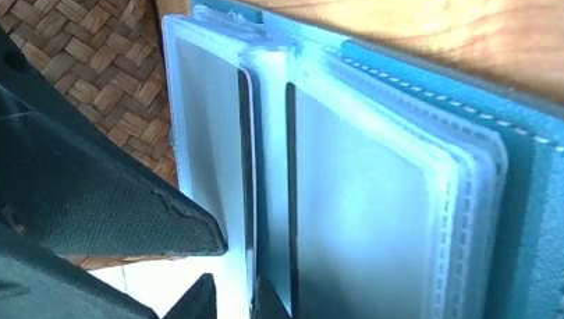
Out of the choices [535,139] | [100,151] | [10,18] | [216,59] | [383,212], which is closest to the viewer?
[535,139]

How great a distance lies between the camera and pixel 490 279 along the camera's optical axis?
0.075m

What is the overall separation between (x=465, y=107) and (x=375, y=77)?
0.074 feet

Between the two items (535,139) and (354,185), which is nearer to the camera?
(535,139)

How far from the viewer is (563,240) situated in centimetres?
6.4

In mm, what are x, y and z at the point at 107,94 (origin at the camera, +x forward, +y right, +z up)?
(262, -77, 28)

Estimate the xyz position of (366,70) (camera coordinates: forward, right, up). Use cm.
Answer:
(10.0, 1.4, 1.4)

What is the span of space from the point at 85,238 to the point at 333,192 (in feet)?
0.352

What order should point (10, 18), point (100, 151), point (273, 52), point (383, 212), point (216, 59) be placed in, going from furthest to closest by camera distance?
point (10, 18) > point (100, 151) > point (216, 59) > point (273, 52) > point (383, 212)

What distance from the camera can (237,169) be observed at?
5.81 inches

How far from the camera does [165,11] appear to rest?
0.259m

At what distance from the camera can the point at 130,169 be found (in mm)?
166

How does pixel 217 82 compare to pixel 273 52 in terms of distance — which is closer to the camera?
pixel 273 52

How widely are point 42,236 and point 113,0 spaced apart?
121mm

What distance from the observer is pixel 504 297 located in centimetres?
7.3

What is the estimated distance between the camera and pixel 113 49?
0.264m

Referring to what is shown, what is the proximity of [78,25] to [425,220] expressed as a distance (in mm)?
222

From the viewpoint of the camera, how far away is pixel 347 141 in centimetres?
9.7

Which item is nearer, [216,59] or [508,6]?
[508,6]

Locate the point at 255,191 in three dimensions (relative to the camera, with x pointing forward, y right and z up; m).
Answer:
(0.141, -0.006, -0.008)

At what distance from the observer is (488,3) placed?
76 mm

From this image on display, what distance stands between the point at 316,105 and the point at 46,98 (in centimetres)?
9.8

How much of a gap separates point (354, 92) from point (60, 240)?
0.131 metres
